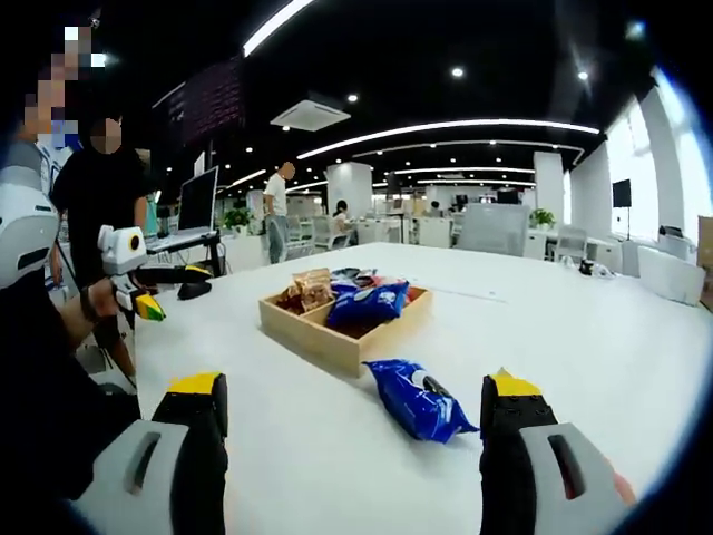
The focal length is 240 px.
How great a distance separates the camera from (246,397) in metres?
0.20

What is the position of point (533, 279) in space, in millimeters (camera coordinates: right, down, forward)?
(525, 22, 548)

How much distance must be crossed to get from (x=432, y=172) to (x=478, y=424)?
613.1 centimetres

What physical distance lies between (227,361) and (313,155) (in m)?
5.75

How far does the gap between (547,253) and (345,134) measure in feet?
14.27

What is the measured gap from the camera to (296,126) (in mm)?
3251

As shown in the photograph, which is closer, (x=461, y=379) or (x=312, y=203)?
(x=461, y=379)

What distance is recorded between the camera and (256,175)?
5.24 metres

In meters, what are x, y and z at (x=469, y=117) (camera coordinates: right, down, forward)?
(1.964, -2.644, 3.034)

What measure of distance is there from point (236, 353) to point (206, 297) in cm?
30.9

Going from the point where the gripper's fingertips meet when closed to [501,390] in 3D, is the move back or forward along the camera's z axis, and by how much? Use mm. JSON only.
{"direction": "back", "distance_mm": 50}

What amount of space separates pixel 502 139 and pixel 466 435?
553.5 cm

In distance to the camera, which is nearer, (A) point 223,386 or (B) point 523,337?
(A) point 223,386

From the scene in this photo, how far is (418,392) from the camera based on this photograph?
16.2 cm

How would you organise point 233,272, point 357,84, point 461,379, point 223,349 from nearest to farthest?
point 461,379 < point 223,349 < point 233,272 < point 357,84

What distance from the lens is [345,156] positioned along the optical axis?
5.37 m

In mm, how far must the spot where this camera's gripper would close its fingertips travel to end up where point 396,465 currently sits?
93

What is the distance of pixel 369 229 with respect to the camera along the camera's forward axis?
11.383ft

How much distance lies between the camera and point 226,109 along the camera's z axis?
596 millimetres

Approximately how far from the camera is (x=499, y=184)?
16.951ft

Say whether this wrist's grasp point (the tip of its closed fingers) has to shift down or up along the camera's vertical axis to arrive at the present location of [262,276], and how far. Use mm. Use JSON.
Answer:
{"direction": "up", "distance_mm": 39}

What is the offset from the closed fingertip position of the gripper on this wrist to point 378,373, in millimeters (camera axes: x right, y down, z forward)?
(10, 40, 76)

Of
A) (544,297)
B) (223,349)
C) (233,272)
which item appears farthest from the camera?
(233,272)

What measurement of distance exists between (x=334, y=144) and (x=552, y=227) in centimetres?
451.7

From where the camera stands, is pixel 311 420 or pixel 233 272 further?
pixel 233 272

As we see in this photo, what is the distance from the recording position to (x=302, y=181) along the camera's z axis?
5388 millimetres

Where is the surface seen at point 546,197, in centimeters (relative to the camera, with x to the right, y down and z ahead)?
(435.3, -168.1, 382.1)
